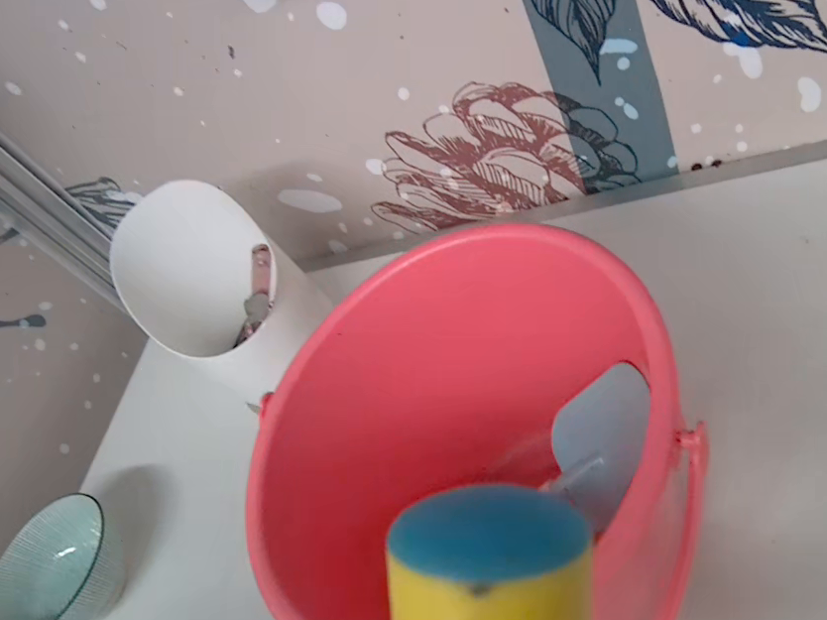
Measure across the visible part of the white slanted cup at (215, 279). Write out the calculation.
Physical size ≈ 11.7 cm
Opposite edges: (166, 348), (256, 223)
Size in pixels = sqrt((256 - 166)^2 + (348 - 223)^2) = 154 px
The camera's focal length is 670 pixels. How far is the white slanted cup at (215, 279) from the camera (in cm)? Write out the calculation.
Distance from the camera = focal length * physical size / size in pixels = 670 * 11.7 / 154 = 50.9 cm
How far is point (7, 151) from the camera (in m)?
0.665
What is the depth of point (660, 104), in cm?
57.4
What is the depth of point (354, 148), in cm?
64.3
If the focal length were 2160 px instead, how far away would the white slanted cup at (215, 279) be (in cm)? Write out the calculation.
Distance from the camera = focal length * physical size / size in pixels = 2160 * 11.7 / 154 = 164.1 cm
